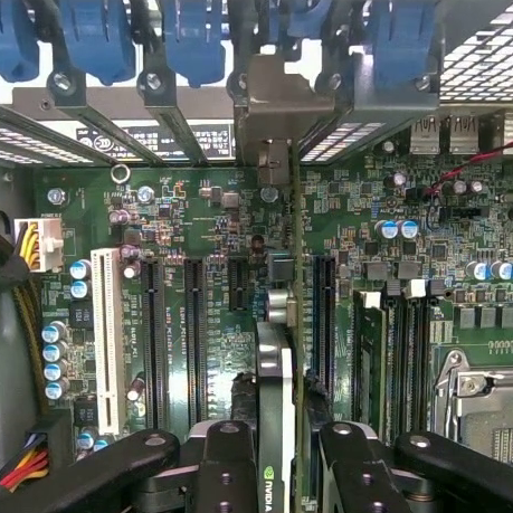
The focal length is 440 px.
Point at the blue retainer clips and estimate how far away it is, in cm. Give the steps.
Location: (178, 36)
Opposite edges: (165, 43), (220, 39)
Size in pixels = √((220 − 165)² + (43 − 39)²) = 55 px
True size ≈ 1.1 cm
Depth = focal length × true size / size in pixels = 440 × 1.1 / 55 = 8.8 cm
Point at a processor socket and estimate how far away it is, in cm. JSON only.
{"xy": [509, 416], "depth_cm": 22.0}
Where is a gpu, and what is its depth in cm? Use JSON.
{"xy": [277, 387], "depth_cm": 13.7}
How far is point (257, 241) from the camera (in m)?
0.21
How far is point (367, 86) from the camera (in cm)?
10.0
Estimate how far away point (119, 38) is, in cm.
8.5
